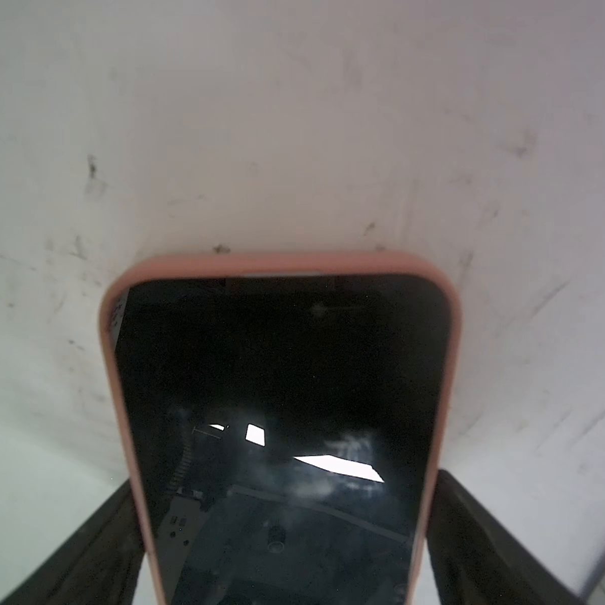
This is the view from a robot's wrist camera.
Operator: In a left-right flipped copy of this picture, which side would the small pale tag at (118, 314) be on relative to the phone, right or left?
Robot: Right
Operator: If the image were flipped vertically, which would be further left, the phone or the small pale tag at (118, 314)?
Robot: The small pale tag
